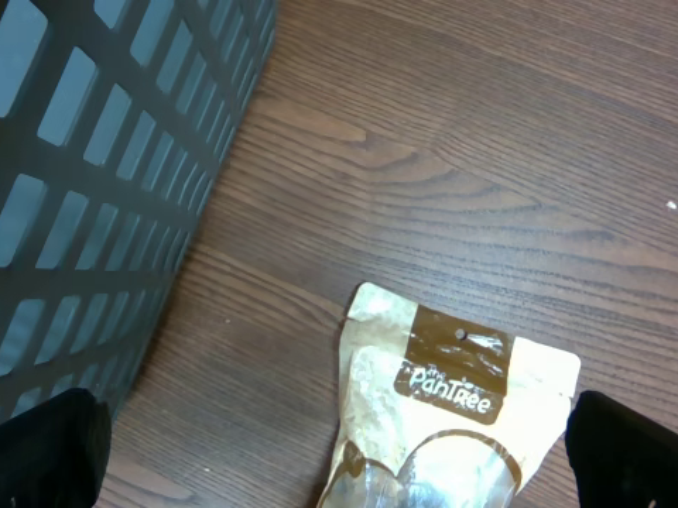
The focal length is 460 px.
<question>Ignoring the half of the frame that the snack pouch is missing from, which half remains to look at, right or left?
[A] left [B] right</question>
<answer>B</answer>
<question>If the snack pouch were removed, would the number of items to the left of the gripper, from the camera's view, go down?
[A] no [B] yes</question>
<answer>A</answer>
<question>Want the dark grey slatted basket seen at [58, 106] farther from the image centre? Push it from which side, right or left?
[A] left [B] right</question>
<answer>B</answer>
